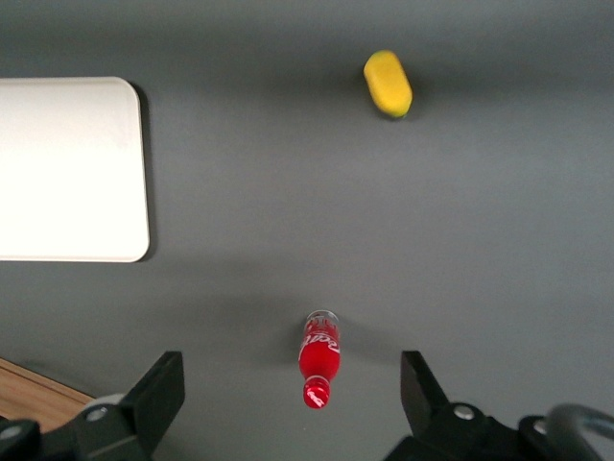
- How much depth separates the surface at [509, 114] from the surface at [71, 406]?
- Around 9.4 centimeters
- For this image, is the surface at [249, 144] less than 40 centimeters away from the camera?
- No
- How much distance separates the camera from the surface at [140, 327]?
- Around 58.6 centimeters
